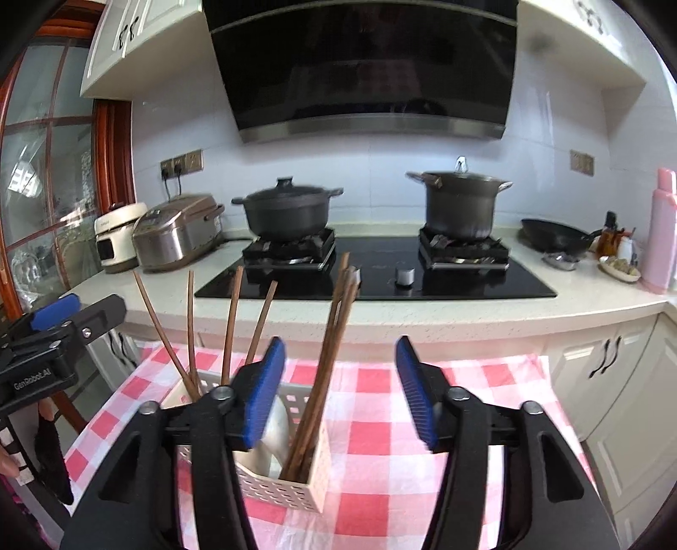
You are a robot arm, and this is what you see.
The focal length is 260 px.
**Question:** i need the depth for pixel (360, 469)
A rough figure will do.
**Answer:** Somewhere near 26 centimetres.

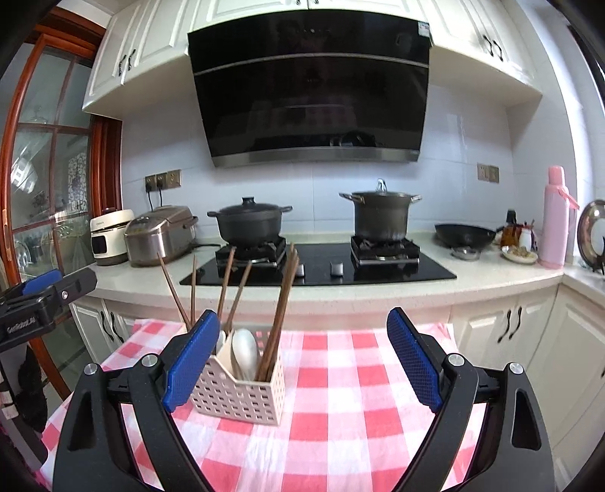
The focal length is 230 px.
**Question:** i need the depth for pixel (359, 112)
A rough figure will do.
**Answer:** Somewhere near 78 centimetres.

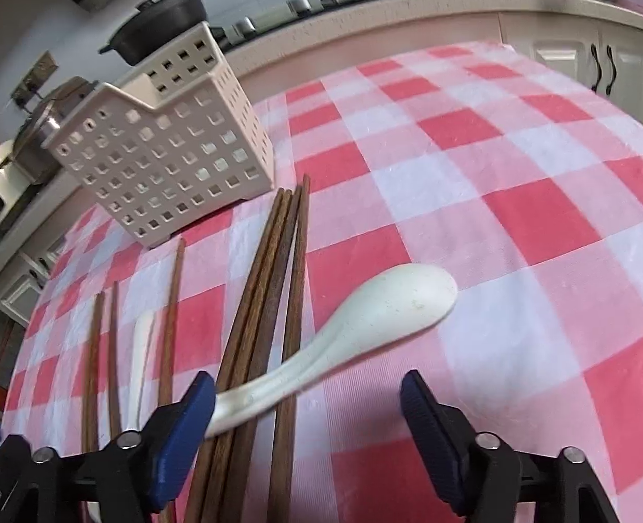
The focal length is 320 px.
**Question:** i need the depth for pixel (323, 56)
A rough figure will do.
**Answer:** Somewhere near 41 centimetres.

